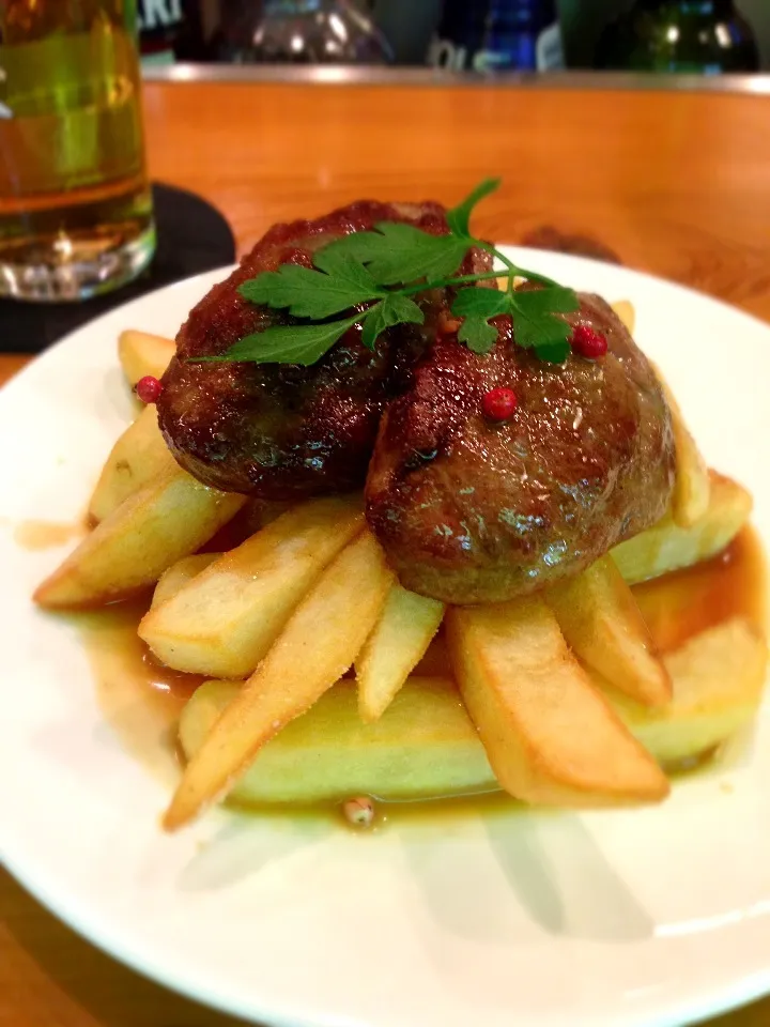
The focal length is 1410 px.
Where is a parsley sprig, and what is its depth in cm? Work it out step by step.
Position in the image: (390, 291)
Edge pixels: (198, 358), (570, 291)
Size in the image = √((570 - 198)² + (358 - 291)²) = 378 px
Real size ≈ 7.9 cm
Depth = focal length × real size / size in the image = 1410 × 7.9 / 378 = 29.5 cm
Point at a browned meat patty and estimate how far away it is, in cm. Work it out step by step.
Position in the image: (290, 400)
Edge pixels: (203, 480), (434, 204)
Size in the image = √((434 - 203)² + (480 - 204)²) = 360 px
Real size ≈ 7.6 cm
Depth = focal length × real size / size in the image = 1410 × 7.6 / 360 = 29.8 cm
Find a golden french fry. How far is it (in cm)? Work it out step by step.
Position in the image: (355, 748)
Edge pixels: (180, 739), (483, 750)
Size in the image = √((483 - 180)² + (750 - 739)²) = 303 px
Real size ≈ 5.9 cm
Depth = focal length × real size / size in the image = 1410 × 5.9 / 303 = 27.5 cm
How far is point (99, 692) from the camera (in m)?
0.29
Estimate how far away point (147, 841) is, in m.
0.26
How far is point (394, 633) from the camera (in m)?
0.28
